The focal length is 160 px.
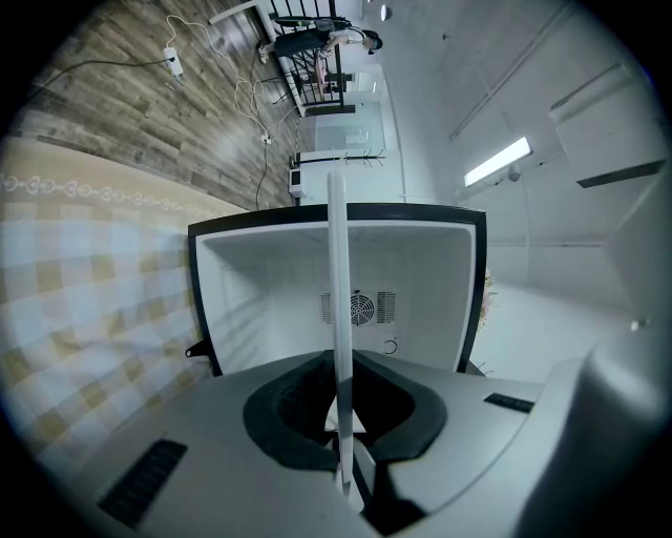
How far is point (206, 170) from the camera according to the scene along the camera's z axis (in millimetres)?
916

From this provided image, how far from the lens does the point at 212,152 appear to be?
932 millimetres

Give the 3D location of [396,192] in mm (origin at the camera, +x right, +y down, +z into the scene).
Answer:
(1127, -1475, 2763)

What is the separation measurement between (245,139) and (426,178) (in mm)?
3106

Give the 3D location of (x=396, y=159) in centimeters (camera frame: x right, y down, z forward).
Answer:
(116.9, -220.0, 267.3)

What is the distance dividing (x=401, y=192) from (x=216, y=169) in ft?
9.546

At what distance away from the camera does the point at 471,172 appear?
69.88 inches

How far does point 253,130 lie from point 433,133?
11.348ft

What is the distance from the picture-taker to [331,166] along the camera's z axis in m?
2.813

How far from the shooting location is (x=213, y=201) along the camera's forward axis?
283mm

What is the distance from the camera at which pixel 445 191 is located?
102.83 inches

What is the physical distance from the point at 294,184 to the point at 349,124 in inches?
76.85

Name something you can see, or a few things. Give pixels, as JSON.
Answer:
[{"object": "fan vent", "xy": [358, 309]}, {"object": "shelf", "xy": [338, 315]}]

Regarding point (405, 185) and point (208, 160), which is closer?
point (208, 160)

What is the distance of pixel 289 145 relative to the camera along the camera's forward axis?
244.1 centimetres

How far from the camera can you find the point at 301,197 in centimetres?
291.2

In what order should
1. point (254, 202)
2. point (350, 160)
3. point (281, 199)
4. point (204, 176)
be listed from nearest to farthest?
point (204, 176)
point (254, 202)
point (281, 199)
point (350, 160)

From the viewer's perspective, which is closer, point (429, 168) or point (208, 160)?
point (208, 160)
